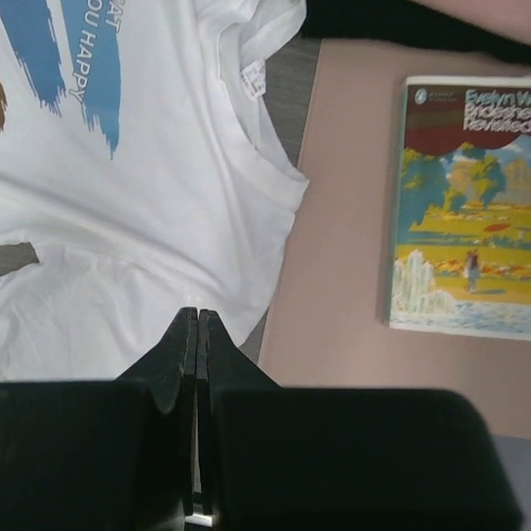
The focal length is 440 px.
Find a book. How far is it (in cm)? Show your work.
Location: (476, 270)
Edge pixels: (473, 335), (476, 77)
Span in pixels = sqrt((476 - 473)**2 + (335 - 77)**2) = 258 px
Real span ~ 19.6 cm
Distance from the camera = focal length * real span / span in pixels = 440 * 19.6 / 258 = 33.4 cm
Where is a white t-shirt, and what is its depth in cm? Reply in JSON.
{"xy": [92, 130], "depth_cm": 34.7}
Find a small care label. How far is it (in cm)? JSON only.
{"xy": [253, 72], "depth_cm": 34.3}
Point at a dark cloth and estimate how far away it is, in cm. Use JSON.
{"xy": [399, 20], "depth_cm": 31.9}
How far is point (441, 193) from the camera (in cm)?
33.0
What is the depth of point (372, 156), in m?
0.35
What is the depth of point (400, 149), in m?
0.34
